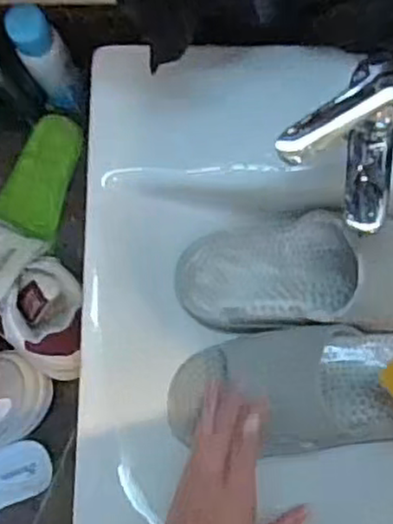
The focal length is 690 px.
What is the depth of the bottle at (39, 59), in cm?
63.3
